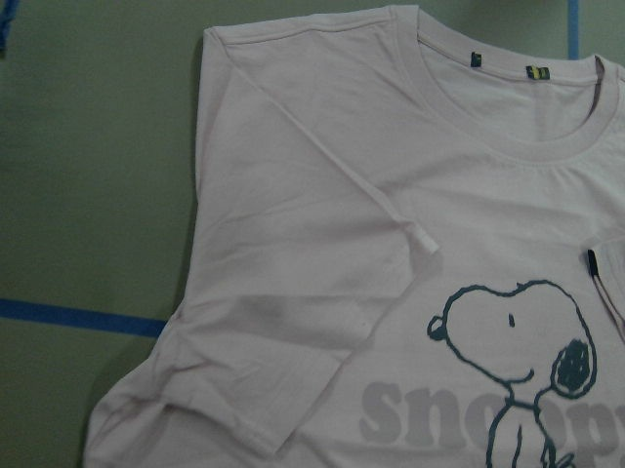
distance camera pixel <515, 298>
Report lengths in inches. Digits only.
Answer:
12.0
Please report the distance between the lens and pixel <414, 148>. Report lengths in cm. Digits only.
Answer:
31.5
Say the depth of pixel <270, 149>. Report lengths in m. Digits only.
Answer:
0.293
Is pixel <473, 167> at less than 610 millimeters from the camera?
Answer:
Yes
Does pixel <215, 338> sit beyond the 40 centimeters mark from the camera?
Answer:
No
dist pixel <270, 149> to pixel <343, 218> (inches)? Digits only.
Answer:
2.6
